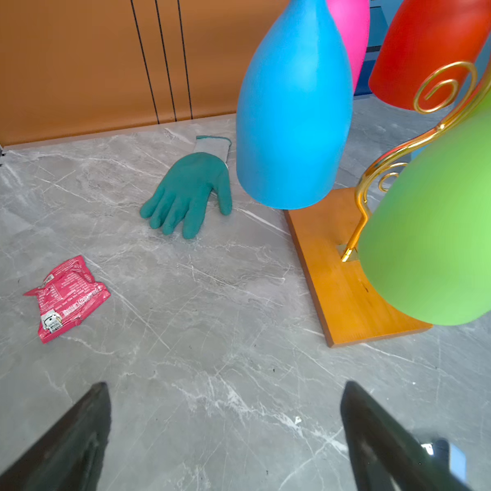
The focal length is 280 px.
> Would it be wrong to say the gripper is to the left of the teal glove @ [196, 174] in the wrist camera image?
yes
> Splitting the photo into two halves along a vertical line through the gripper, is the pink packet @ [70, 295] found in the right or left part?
left
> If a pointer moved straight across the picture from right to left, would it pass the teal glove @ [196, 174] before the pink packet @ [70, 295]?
yes
